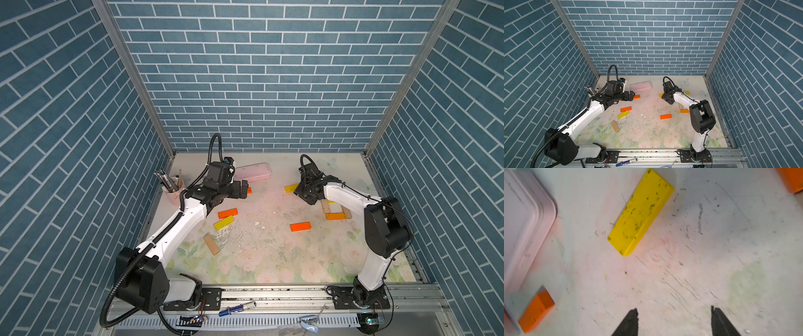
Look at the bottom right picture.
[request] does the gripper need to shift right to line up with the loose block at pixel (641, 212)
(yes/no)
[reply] no
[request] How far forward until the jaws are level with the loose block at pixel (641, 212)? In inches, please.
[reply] 3.2in
